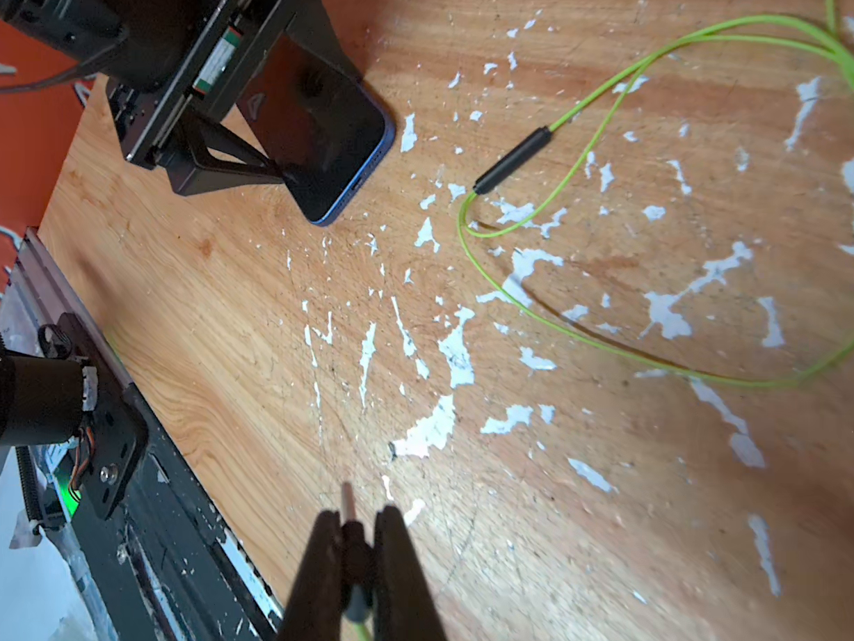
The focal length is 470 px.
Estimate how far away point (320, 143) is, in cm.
27.9
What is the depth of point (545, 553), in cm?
16.7
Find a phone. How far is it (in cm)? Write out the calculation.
Pixel: (321, 126)
Edges: (279, 167), (347, 76)
Span in the image = √((347 - 279)² + (167 - 76)²) = 114 px
True span ≈ 6.7 cm
Depth = focal length × true span / span in the image = 470 × 6.7 / 114 = 27.6 cm
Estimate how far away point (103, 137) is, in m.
0.50
